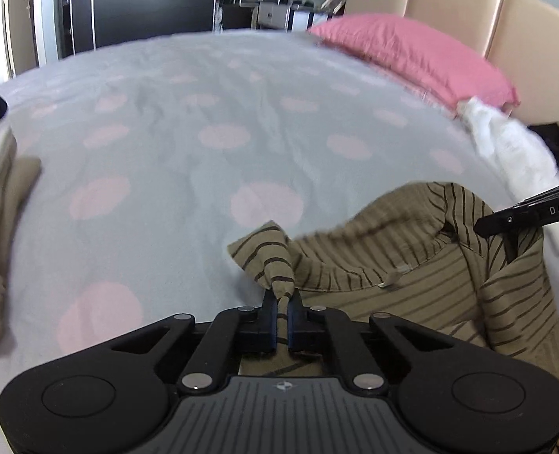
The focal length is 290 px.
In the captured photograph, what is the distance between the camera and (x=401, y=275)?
8.62 inches

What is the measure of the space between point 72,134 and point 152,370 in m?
0.469

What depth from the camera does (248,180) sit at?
0.319 metres

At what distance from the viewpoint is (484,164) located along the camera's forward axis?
0.449m

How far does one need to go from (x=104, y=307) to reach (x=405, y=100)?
0.727m

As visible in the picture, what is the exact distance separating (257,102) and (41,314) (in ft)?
1.492

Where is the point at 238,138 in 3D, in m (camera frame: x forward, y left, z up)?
(0.384, 0.056, 0.121)

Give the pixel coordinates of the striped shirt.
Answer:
(419, 289)

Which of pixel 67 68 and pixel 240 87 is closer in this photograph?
pixel 240 87

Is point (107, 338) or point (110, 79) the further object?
point (110, 79)

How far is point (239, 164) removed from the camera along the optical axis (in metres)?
0.341

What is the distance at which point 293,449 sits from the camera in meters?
0.042

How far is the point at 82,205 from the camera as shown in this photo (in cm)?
26.2

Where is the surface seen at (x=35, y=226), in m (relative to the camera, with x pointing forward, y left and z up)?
(0.232, 0.261, 0.000)

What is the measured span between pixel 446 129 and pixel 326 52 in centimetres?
58.4

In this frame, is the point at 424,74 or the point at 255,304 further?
the point at 424,74

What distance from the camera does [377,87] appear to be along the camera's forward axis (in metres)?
0.662

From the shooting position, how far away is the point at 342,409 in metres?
0.051
